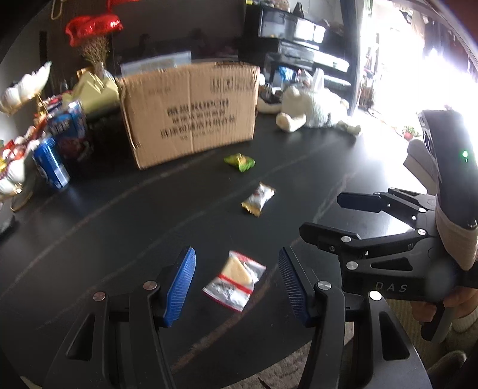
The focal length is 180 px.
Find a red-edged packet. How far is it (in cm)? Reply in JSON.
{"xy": [233, 288], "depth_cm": 16.7}
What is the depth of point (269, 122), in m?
0.438
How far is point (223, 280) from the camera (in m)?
0.171
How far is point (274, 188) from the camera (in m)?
0.275
